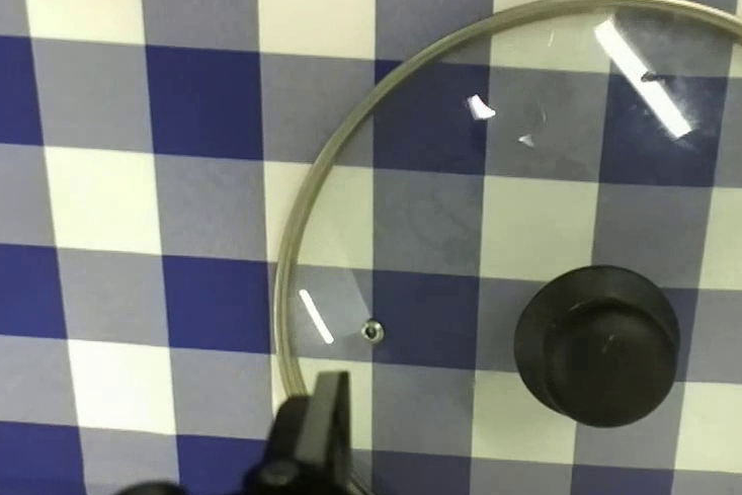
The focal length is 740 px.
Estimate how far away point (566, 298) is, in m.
0.267
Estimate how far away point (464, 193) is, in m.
0.298
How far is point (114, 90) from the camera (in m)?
0.291
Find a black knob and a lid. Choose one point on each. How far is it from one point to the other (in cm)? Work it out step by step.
Black knob: at (596, 337), depth ≈ 25.4 cm
Lid: at (592, 239), depth ≈ 30.1 cm
Difference across the image ≈ 4.0 cm
Depth difference = 30.1 - 25.4 = 4.7 cm
Total distance = sqrt(difference across the image^2 + depth difference^2) = sqrt(4.0^2 + 4.7^2) = 6.2 cm
